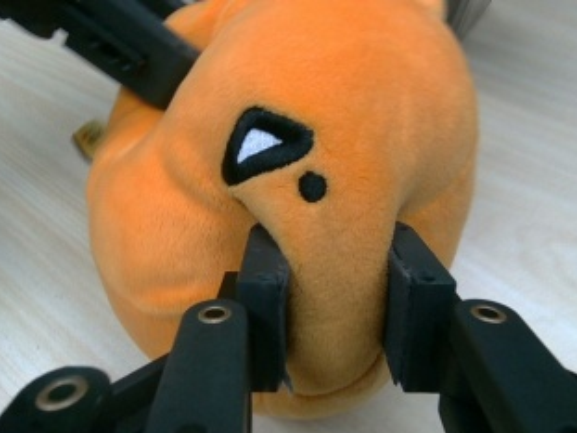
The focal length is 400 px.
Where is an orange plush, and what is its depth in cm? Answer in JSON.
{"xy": [310, 140], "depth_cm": 7.7}
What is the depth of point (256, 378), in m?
0.074
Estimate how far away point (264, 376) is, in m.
0.074
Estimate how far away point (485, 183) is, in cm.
19.9
